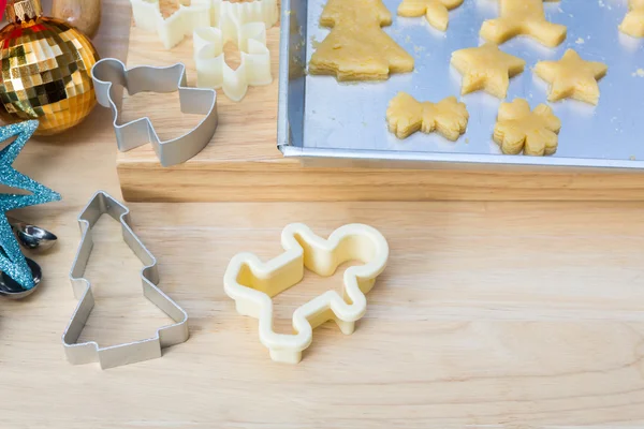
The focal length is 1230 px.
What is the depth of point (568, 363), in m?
0.613
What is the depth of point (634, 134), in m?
0.693
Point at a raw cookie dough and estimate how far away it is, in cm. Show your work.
Location: (426, 117)
Edge pixels: (386, 114), (468, 119)
Span in pixels = √((468 - 386)² + (119 - 114)²) = 82 px
Actual span ≈ 4.5 cm
Depth = focal length · actual span / span in pixels = 1230 · 4.5 / 82 = 67.5 cm
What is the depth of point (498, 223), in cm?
67.3
